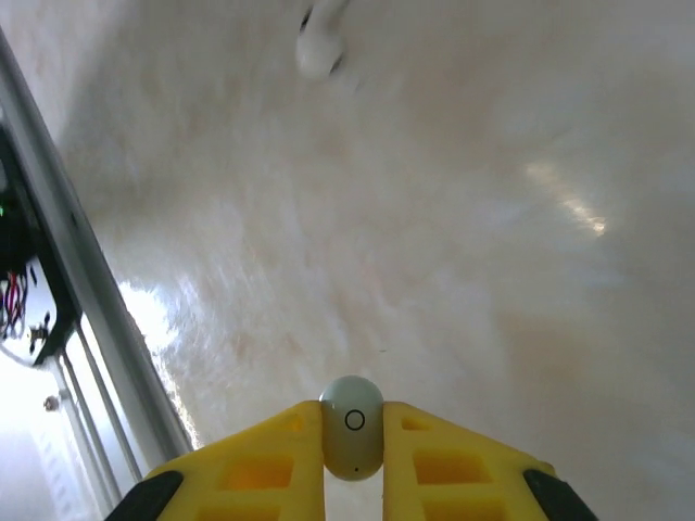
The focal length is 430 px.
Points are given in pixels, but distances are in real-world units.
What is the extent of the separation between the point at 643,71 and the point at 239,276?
155 mm

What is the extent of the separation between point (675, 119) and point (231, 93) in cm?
16.1

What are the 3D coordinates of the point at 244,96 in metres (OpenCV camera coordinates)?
(-0.044, -0.073, 0.183)

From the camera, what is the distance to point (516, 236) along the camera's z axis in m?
0.121

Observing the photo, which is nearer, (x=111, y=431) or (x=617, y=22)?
(x=617, y=22)

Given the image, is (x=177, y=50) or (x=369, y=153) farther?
(x=177, y=50)

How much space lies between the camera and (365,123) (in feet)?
0.487

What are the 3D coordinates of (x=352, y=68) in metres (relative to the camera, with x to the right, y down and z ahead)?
(0.002, -0.070, 0.151)

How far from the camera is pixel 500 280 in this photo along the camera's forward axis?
0.124 m

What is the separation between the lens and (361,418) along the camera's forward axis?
0.086 m

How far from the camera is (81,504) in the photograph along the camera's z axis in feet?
0.911

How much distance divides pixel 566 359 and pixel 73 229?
306 millimetres

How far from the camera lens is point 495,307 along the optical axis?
0.125m

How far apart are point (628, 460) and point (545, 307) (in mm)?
42

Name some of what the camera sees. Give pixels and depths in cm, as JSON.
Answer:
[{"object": "held earbud", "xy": [352, 427], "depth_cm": 8.6}, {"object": "white earbud", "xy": [319, 49], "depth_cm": 14.9}]

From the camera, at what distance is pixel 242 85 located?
0.601 feet

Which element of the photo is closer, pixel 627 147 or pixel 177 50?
pixel 627 147

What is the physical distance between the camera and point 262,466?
71 millimetres
